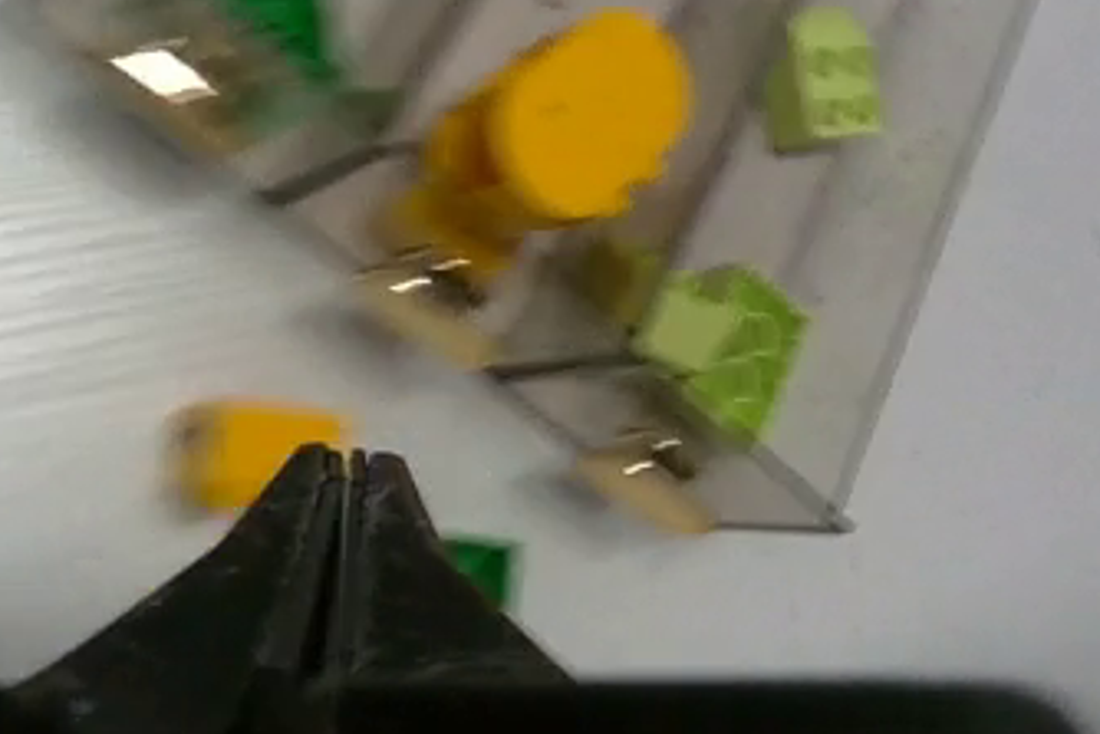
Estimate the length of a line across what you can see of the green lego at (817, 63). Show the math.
Physical size ≈ 4.3 cm
Endpoints: (812, 12), (827, 142)
Size in pixels = √((827 − 812)² + (142 − 12)²) = 131 px
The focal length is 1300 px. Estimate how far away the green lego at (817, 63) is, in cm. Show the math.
Depth = focal length × physical size ÷ size in pixels = 1300 × 4.3 ÷ 131 = 42.7 cm
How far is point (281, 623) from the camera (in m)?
0.092
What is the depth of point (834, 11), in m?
0.426
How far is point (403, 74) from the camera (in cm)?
29.6
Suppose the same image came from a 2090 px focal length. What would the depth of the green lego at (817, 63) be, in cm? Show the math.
Depth = focal length × physical size ÷ size in pixels = 2090 × 4.3 ÷ 131 = 68.6 cm
